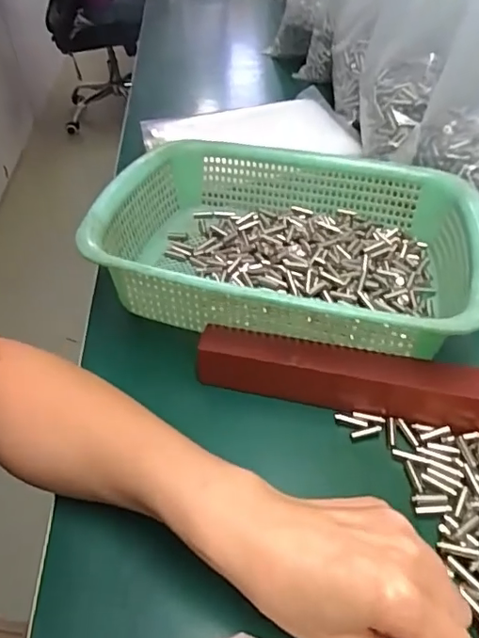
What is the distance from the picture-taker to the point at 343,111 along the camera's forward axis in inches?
27.67

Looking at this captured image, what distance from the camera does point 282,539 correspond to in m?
0.248

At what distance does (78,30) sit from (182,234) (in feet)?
6.452

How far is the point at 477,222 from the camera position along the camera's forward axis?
0.406 m

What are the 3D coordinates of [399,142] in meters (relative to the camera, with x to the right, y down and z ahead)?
(0.182, -0.202, 0.595)

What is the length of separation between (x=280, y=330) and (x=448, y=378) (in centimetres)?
11.2

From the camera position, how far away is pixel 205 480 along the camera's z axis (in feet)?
0.893

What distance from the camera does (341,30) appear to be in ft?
2.321

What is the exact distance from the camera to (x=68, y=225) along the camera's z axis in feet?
6.635

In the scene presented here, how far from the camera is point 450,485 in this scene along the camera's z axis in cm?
33.1

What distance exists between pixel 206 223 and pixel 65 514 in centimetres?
30.0

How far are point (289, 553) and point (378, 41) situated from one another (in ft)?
1.974

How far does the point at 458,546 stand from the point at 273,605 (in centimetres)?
11.7

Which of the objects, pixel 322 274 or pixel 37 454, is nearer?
pixel 37 454

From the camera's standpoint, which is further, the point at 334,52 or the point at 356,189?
the point at 334,52

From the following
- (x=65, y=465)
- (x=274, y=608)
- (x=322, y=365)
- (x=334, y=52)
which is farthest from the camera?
(x=334, y=52)

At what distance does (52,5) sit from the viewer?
78.99 inches

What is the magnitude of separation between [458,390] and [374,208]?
8.75 inches

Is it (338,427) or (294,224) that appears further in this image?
(294,224)

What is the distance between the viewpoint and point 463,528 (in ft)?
1.005

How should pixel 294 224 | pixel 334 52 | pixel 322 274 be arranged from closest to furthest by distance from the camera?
pixel 322 274 → pixel 294 224 → pixel 334 52

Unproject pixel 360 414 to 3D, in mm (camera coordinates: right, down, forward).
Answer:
(82, 64, 366)

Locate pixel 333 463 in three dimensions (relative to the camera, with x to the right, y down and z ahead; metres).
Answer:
(0.063, 0.096, 0.364)
